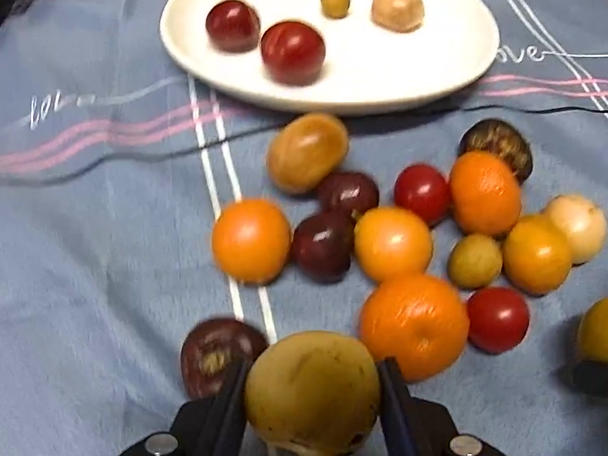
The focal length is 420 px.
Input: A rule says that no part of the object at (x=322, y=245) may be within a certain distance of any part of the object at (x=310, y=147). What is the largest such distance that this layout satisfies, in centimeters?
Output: 1.7 centimeters
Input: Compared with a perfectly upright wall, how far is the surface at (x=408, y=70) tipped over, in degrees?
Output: 88°
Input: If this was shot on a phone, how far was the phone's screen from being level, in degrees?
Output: 30°
